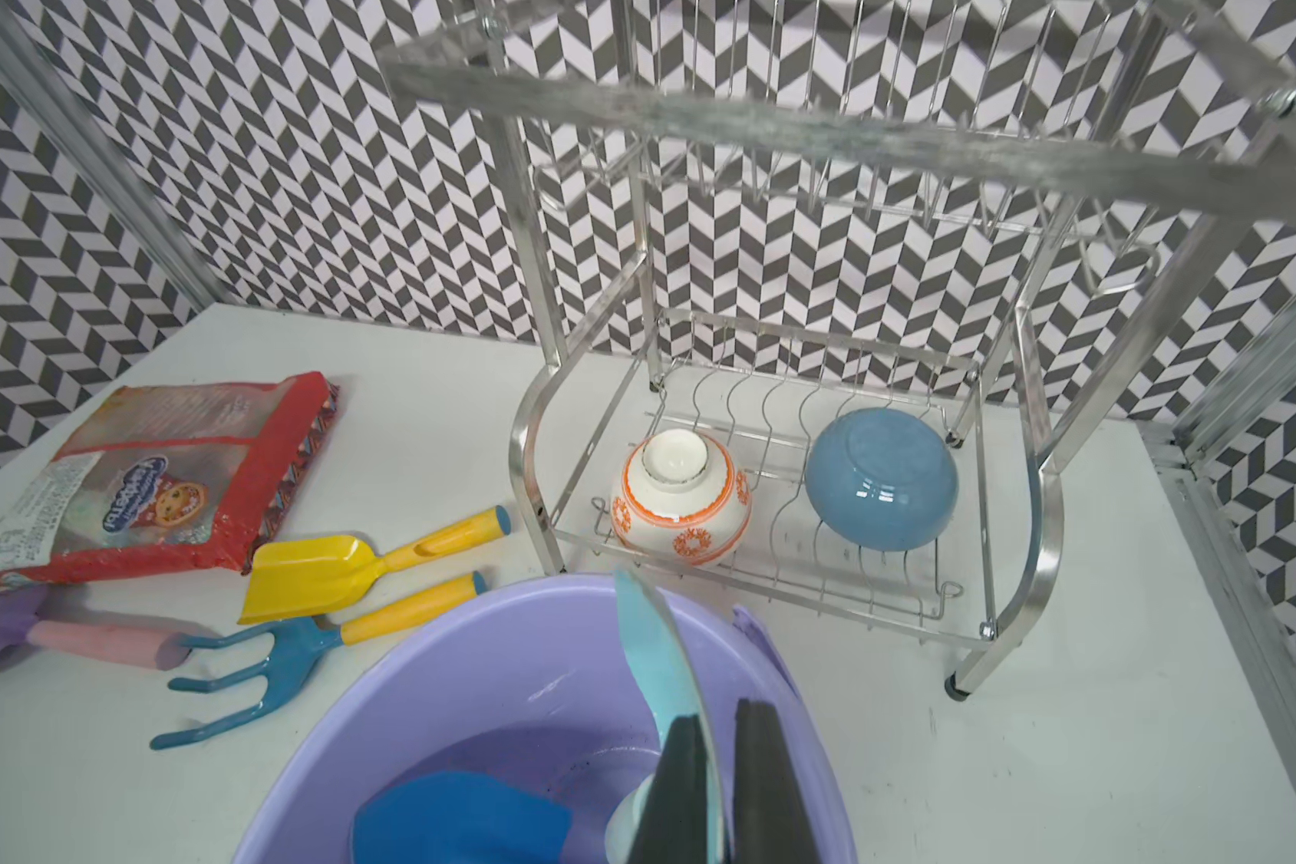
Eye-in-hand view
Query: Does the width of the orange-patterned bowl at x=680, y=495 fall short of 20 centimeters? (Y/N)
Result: Y.
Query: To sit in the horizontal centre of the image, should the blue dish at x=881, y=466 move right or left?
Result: left
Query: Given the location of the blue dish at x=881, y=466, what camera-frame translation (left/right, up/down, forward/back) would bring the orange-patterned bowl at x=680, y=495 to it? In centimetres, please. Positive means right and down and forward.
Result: +14.2, -1.8, +1.6
